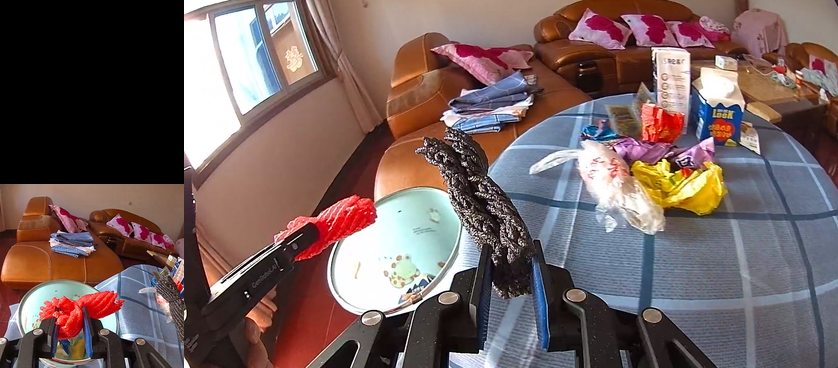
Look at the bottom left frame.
Prompt: quick q: the point at [5, 248] farther from cam than the point at [68, 230]?
a) Yes
b) No
Response: a) Yes

Prompt: Quick sanity check: the basin at pixel [31, 299] more than 20 centimeters out from the camera?
a) Yes
b) No
Response: a) Yes

Prompt: i need the depth for the point at [87, 205]
a) 161 centimeters
b) 226 centimeters
Response: b) 226 centimeters

Prompt: Is the point at [90, 264] set back farther from the camera than the point at [40, 203]?
a) No
b) Yes
Response: a) No

Prompt: If I'm looking through this camera, how far away is the point at [53, 185]?
a) 182 centimeters
b) 87 centimeters
c) 789 centimeters
d) 379 centimeters
Response: a) 182 centimeters

Prompt: From this vantage point, how far off is the point at [144, 208]?
a) 404 centimeters
b) 254 centimeters
Response: b) 254 centimeters

Prompt: How far does the point at [40, 203] sit from the basin at pixel [31, 299]?
a) 191 centimeters
b) 136 centimeters
Response: b) 136 centimeters

